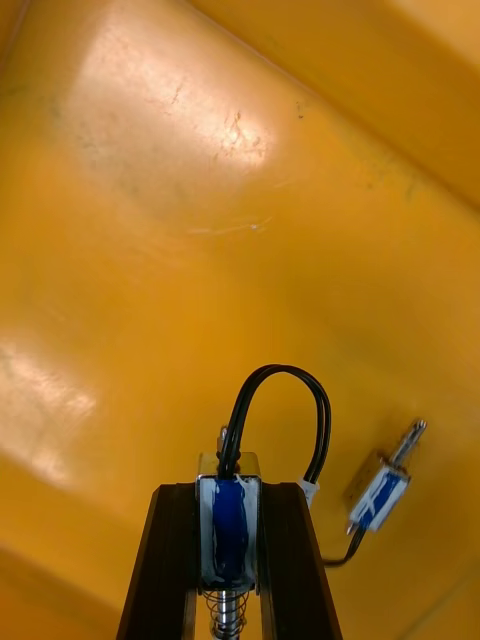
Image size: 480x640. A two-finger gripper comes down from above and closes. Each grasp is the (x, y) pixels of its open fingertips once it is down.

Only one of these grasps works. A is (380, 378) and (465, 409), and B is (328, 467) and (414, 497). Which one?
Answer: B

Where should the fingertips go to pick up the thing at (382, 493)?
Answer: [[337, 462], [409, 495]]

